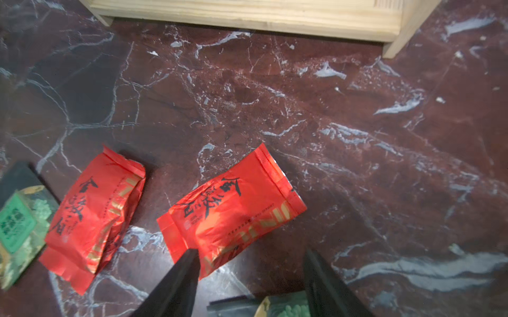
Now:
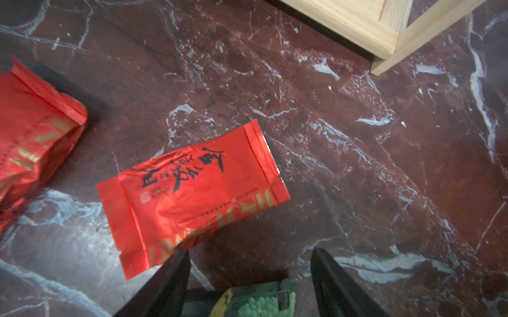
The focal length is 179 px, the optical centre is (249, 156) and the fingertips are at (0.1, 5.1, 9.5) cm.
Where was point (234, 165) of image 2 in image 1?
[249, 188]
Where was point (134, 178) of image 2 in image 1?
[178, 210]
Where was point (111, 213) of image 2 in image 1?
[168, 239]
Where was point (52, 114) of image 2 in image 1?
[126, 174]
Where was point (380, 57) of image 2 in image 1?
[386, 41]
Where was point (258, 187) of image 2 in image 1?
[274, 202]
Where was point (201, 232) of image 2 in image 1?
[231, 248]
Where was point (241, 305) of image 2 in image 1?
[279, 312]
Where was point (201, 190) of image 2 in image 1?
[225, 213]
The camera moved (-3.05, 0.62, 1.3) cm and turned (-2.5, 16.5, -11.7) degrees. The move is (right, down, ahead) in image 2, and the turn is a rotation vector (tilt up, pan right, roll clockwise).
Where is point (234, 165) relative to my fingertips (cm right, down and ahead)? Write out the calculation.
Same point in image 1: (249, 188)
Lens distortion: small
Without the rotation = (249, 188) rotated by (2.5, -16.5, 11.7) degrees = (190, 175)
Parallax in x = 190 - 234 = -44 px
Pixels from centre = 190 - 249 = -59 px
Depth = (focal length × move right - pixels from centre × move ahead) / parallax = (179 × (-3.05) - (-59) × 1.3) / (-44) = (-545.95 - (-76.7)) / (-44) = -469.25 / (-44) = 10.7 cm
Right of the camera = (x - centre x) × depth / focal length = (234 - 249) × 10.7 / 179 = -0.9 cm
Down from the camera = (y - centre y) × depth / focal length = (165 - 156) × 10.7 / 179 = 0.5 cm
Offset = (right, down, depth) - fingertips = (-0.9, 0.5, 10.7) - (0.1, 5.1, 9.5) = (-1.0, -4.6, 1.2) cm
Between the fingers? no
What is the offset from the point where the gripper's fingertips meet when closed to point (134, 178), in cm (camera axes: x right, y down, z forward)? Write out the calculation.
Same point in image 1: (178, 210)
Lens distortion: small
Without the rotation = (178, 210) rotated by (2.5, -16.5, 11.7) degrees = (99, 187)
Parallax in x = 99 - 134 = -35 px
Pixels from centre = 99 - 249 = -150 px
Depth = (focal length × move right - pixels from centre × move ahead) / parallax = (179 × (-3.05) - (-150) × 1.3) / (-35) = (-545.95 - (-195)) / (-35) = -350.95 / (-35) = 10.0 cm
Right of the camera = (x - centre x) × depth / focal length = (134 - 249) × 10.0 / 179 = -6.4 cm
Down from the camera = (y - centre y) × depth / focal length = (178 - 156) × 10.0 / 179 = 1.2 cm
Offset = (right, down, depth) - fingertips = (-6.4, 1.2, 10.0) - (0.1, 5.1, 9.5) = (-6.5, -3.9, 0.5) cm
Between the fingers? no
